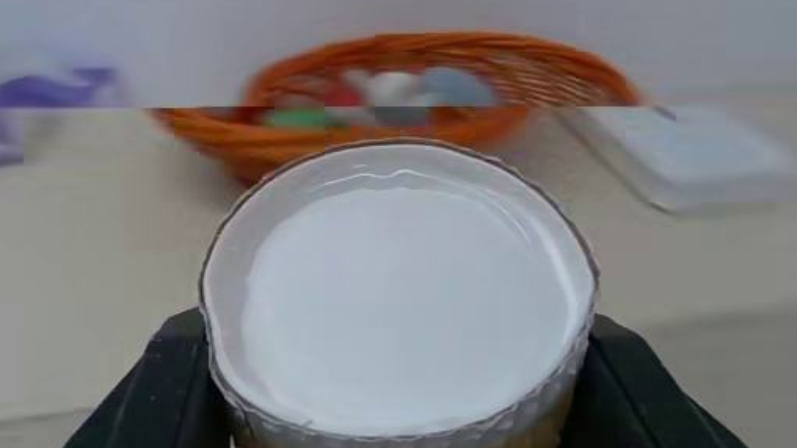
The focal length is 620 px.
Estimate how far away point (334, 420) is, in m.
0.067
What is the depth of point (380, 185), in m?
0.091
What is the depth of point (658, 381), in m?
0.073
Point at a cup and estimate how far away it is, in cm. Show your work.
Location: (399, 292)
Edge pixels: (210, 352), (557, 435)
Apparent size = sqrt((557 - 210)**2 + (435 - 352)**2) = 357 px
Real size ~ 4.4 cm
Depth = focal length * real size / apparent size = 620 * 4.4 / 357 = 7.6 cm
